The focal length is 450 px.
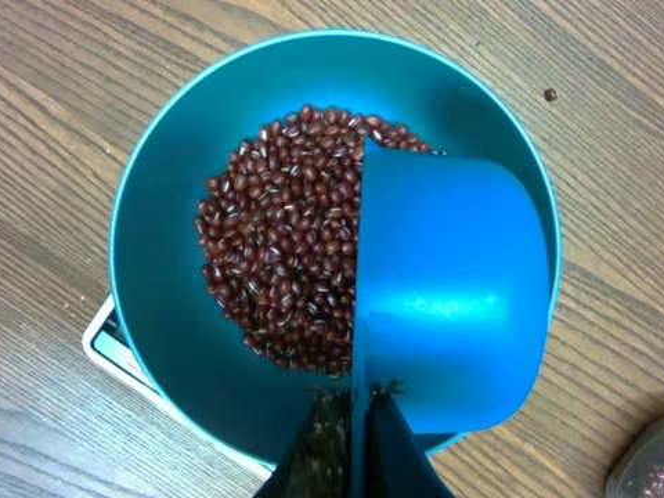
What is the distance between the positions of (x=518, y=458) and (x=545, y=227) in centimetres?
19.0

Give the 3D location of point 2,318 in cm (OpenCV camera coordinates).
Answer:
(-19.2, 4.1, 27.6)

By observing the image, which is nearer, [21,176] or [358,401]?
[358,401]

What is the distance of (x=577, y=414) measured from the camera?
0.28m

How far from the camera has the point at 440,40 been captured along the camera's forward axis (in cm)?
25.2

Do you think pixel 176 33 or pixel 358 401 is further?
pixel 176 33

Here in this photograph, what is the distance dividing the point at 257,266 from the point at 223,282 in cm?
1.9

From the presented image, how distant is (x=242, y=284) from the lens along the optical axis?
21.3 cm

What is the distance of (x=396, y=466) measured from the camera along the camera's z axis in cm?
6.0

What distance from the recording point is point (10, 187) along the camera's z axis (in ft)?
0.87

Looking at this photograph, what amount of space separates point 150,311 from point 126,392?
0.13 metres

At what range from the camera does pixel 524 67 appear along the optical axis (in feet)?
0.83

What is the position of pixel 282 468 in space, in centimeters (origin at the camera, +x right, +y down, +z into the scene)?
(-0.7, 3.0, 6.2)

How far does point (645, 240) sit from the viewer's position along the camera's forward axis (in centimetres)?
26.3

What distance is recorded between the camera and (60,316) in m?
0.28

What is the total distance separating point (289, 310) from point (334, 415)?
5.40 inches

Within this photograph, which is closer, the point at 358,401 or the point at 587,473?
the point at 358,401

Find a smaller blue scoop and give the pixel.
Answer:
(453,305)
